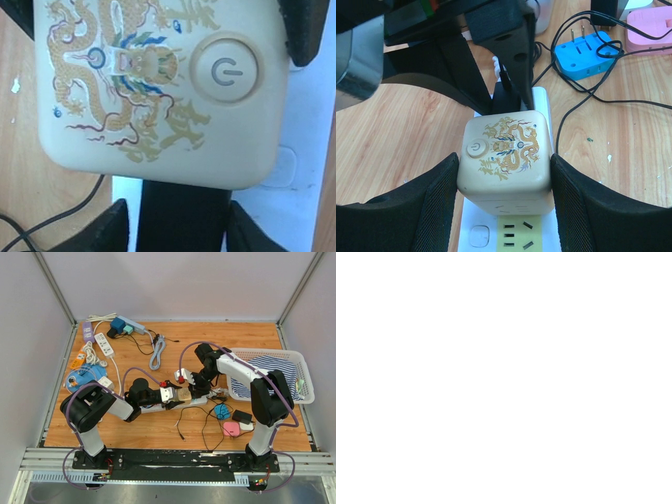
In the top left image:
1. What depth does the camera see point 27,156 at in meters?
0.205 m or so.
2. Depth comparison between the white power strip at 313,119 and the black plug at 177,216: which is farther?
Farther: the white power strip
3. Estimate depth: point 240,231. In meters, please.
Around 0.110 m.
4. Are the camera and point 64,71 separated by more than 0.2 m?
no
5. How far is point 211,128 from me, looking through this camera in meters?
Roughly 0.098 m.
